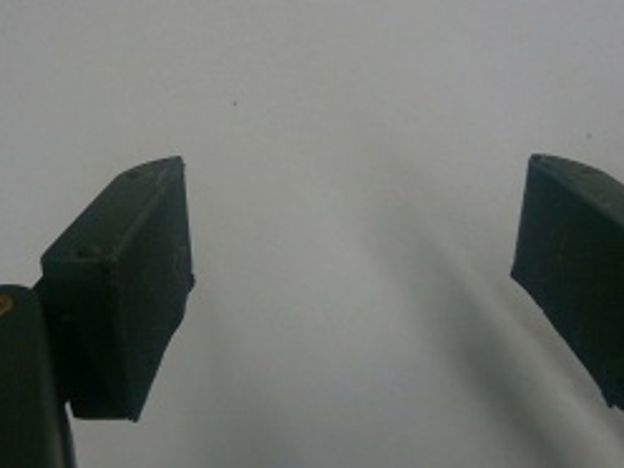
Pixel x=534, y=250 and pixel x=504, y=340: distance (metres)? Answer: I'd say 0.046 m.
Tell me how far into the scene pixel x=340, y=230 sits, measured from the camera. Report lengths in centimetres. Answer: Estimated at 16.2 cm.
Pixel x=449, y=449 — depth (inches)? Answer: 5.3 in or so.
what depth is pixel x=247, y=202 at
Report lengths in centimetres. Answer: The depth is 17.4 cm.
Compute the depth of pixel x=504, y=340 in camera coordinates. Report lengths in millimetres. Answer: Depth: 140 mm.
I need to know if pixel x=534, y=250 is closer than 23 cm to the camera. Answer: Yep.
